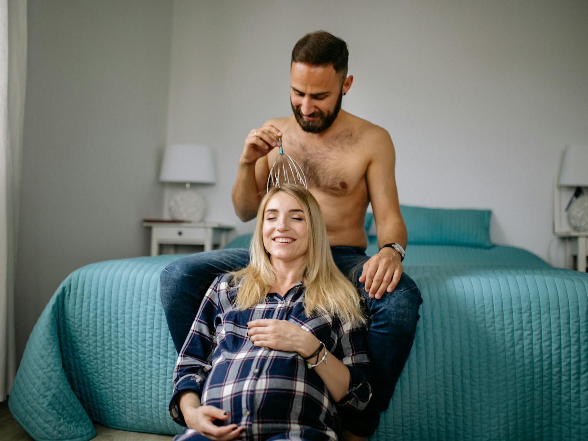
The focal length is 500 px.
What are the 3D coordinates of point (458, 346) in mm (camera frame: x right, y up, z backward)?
(440, -337, -1336)

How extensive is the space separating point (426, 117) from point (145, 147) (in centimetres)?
199

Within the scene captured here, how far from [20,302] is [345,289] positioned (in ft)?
5.29

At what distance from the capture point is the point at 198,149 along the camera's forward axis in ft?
11.4

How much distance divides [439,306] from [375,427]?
0.36 m

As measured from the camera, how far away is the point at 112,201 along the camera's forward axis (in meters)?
3.09

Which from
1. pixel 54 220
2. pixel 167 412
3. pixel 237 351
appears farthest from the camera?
pixel 54 220

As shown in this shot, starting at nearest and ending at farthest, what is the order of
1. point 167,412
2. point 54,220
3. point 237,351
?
1. point 237,351
2. point 167,412
3. point 54,220

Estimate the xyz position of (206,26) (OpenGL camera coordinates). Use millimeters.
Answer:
(-669, 1490, -3815)

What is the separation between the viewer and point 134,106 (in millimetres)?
3350

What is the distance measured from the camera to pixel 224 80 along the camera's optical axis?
3786mm

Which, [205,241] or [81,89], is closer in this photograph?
[81,89]

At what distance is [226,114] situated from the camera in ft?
12.4

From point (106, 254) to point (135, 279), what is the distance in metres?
1.62

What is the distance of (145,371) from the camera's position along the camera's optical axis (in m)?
1.49

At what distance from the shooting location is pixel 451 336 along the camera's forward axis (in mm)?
1343

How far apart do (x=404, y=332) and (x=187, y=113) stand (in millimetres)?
3025

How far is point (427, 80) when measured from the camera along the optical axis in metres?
3.49

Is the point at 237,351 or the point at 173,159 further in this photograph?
the point at 173,159

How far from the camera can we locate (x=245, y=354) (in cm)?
113

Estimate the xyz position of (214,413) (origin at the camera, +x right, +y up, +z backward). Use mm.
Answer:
(-170, -410, -1055)

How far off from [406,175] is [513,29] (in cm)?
121

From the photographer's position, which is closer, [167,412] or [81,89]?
[167,412]
